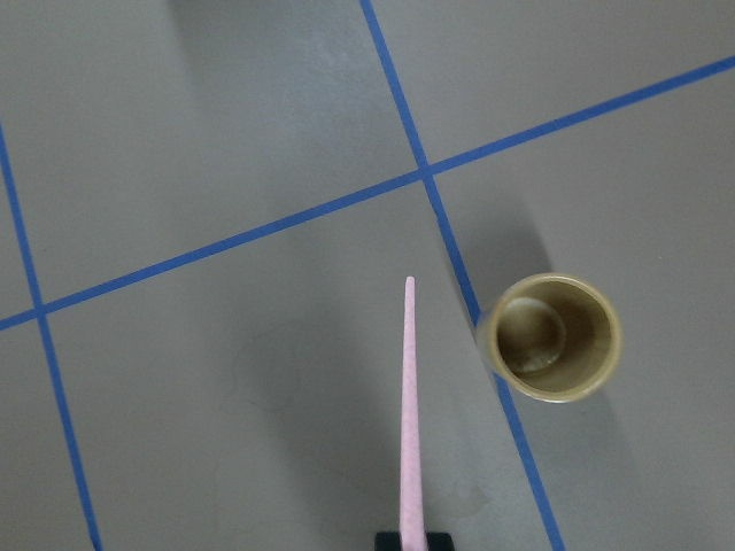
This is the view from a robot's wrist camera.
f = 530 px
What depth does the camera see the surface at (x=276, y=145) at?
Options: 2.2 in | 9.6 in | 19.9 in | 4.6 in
19.9 in
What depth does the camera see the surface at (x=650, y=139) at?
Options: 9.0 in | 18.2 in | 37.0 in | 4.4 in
18.2 in
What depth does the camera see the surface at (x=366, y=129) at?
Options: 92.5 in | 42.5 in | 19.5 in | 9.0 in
19.5 in
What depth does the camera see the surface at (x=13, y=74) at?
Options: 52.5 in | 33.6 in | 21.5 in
21.5 in
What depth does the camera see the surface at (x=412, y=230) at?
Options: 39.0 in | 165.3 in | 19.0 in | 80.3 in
19.0 in
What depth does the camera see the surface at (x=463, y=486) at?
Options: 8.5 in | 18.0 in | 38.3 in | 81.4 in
18.0 in
